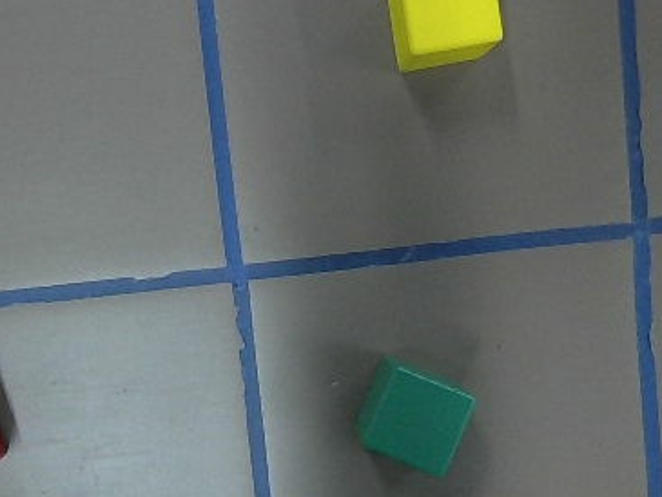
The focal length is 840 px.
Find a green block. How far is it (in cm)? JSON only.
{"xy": [414, 419], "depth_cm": 46.3}
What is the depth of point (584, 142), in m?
0.496
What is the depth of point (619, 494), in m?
0.515
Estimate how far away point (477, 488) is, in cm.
51.8
